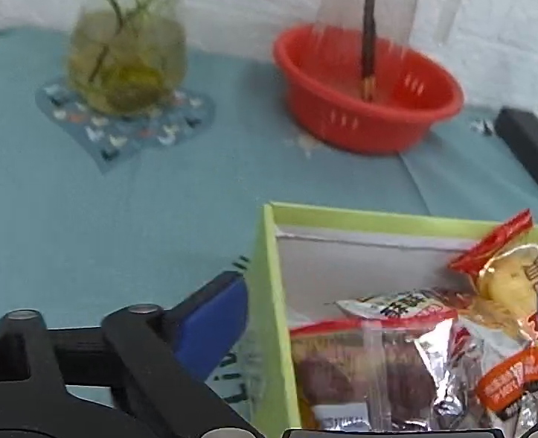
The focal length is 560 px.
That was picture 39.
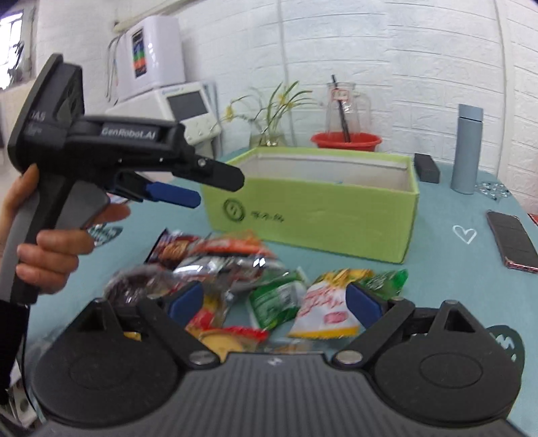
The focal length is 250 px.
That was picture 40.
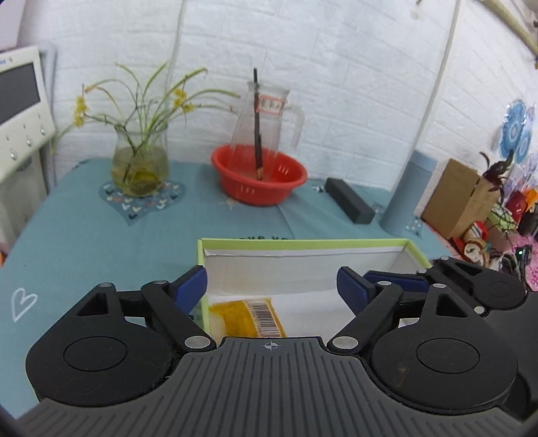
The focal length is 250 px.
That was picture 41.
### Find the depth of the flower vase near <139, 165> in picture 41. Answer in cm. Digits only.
38

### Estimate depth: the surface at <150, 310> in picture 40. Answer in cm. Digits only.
7

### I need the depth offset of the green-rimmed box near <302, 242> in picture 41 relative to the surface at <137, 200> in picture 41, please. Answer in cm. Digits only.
-13

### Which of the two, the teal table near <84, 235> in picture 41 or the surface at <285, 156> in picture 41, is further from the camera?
surface at <285, 156> in picture 41

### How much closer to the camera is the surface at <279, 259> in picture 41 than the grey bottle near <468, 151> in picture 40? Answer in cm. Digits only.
12

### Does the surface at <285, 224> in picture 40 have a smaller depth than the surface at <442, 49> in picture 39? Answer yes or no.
yes

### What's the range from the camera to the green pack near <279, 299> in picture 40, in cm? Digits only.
21

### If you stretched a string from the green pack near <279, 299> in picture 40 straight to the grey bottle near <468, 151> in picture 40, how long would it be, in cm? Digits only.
47

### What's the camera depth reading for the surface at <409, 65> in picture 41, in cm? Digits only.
51

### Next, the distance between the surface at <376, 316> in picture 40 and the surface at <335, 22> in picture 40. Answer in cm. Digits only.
77

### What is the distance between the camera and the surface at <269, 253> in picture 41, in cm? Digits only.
26

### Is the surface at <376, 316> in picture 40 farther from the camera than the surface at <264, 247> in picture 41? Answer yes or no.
no

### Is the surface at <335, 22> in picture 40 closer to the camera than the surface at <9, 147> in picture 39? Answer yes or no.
no

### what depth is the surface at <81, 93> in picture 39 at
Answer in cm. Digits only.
47

